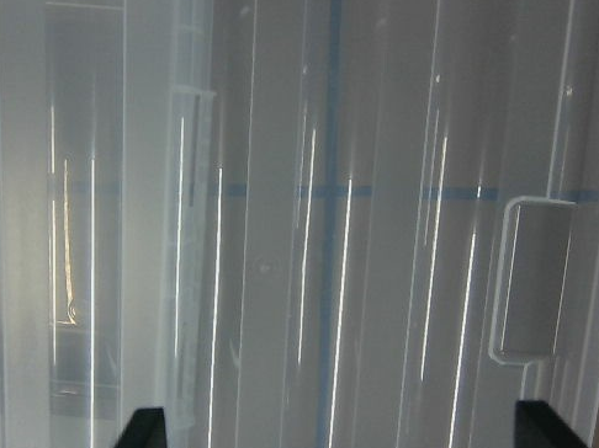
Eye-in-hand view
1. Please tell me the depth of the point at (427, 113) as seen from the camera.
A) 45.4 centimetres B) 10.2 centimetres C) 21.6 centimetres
A
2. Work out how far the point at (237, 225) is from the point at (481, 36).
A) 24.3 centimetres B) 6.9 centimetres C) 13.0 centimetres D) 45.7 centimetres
A
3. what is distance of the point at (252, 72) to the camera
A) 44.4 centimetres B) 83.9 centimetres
A
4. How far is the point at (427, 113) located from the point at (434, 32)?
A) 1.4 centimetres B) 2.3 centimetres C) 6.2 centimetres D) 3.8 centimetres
C
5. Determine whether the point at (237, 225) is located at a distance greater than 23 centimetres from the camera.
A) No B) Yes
B
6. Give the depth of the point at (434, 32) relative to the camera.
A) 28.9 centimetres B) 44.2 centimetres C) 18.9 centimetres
B
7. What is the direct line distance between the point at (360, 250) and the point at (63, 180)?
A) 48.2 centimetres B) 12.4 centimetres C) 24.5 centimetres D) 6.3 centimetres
C
